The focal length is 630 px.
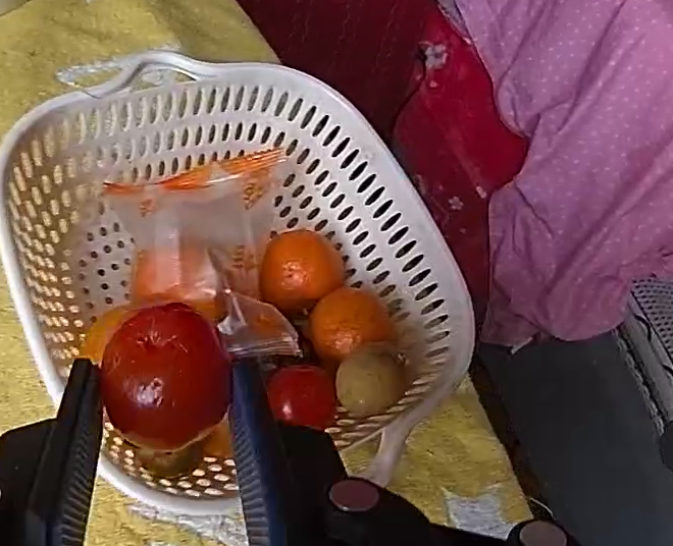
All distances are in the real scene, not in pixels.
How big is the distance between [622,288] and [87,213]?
3.168 feet

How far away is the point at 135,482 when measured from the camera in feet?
0.550

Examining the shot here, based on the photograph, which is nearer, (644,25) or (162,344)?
(162,344)

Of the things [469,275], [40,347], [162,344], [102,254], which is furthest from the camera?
[469,275]

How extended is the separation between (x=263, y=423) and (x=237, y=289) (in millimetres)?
135

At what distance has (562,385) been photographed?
3.724 feet

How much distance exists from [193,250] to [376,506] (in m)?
0.166

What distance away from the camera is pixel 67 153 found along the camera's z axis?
0.231 m

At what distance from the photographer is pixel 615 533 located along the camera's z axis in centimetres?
105.3

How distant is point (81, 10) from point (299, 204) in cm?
19.0

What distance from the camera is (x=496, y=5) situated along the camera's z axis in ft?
3.704

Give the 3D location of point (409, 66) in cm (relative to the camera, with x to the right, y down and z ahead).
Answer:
(16.2, -41.1, 123.0)

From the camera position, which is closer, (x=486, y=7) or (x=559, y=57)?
(x=559, y=57)

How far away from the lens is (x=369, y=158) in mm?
276

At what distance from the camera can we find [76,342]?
23.5 centimetres

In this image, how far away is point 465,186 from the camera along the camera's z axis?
1.197 m

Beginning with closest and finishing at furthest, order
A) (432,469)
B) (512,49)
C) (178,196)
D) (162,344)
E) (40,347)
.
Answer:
1. (162,344)
2. (40,347)
3. (178,196)
4. (432,469)
5. (512,49)

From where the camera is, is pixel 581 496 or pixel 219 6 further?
pixel 581 496

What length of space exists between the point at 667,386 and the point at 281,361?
3.170ft

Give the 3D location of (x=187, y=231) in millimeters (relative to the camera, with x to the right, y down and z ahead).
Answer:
(-57, -16, 235)

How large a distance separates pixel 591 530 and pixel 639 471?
17.2cm

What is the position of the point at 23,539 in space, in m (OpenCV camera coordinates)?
(-0.039, 0.037, 0.071)

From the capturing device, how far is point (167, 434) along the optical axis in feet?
0.367
